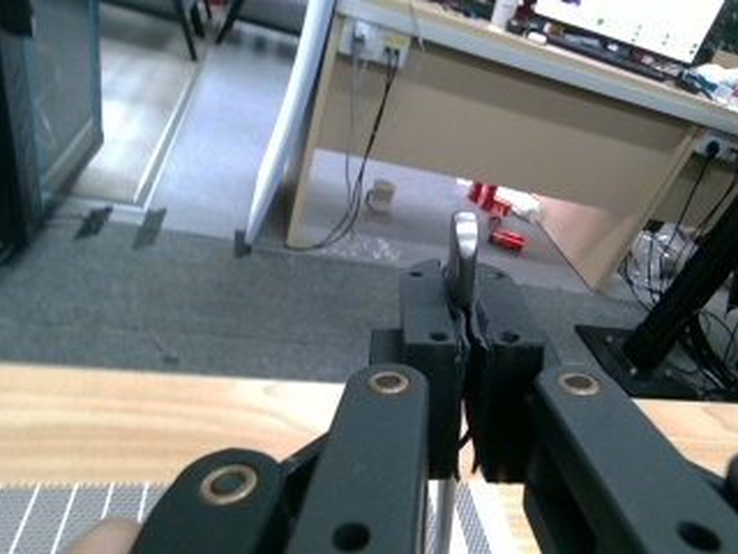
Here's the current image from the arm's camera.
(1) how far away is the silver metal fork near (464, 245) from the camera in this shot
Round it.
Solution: That's 9 cm.
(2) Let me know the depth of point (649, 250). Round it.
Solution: 213 cm or so.
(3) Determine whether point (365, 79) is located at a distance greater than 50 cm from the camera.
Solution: Yes.
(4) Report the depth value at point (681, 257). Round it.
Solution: Point (681, 257) sits about 211 cm away.
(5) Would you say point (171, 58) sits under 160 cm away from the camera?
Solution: No.
